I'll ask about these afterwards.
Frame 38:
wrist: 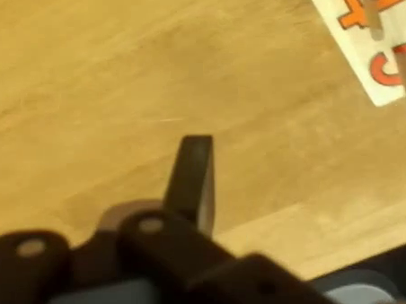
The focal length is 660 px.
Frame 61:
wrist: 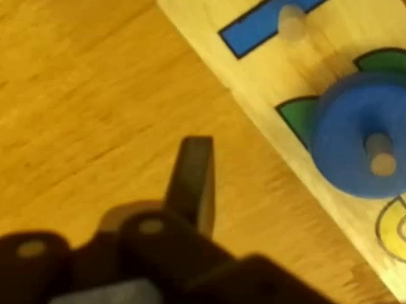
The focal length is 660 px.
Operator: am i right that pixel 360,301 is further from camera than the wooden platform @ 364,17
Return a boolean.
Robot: true
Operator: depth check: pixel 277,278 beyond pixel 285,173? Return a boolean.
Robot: false
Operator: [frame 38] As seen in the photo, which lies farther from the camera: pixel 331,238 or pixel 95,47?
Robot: pixel 331,238
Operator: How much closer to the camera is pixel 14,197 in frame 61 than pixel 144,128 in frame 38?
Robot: 20.1 centimetres
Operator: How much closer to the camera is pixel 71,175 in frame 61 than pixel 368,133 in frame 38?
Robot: 19.6 centimetres
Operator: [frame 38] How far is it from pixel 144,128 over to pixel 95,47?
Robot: around 6.2 centimetres
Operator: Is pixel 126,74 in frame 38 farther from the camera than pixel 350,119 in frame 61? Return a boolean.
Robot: true
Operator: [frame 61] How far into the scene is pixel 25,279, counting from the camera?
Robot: around 10.3 centimetres
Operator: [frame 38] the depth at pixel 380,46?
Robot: around 36.5 centimetres
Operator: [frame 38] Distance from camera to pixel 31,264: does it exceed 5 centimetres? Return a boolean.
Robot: true
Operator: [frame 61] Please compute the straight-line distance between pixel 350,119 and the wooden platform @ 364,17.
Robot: around 2.8 centimetres
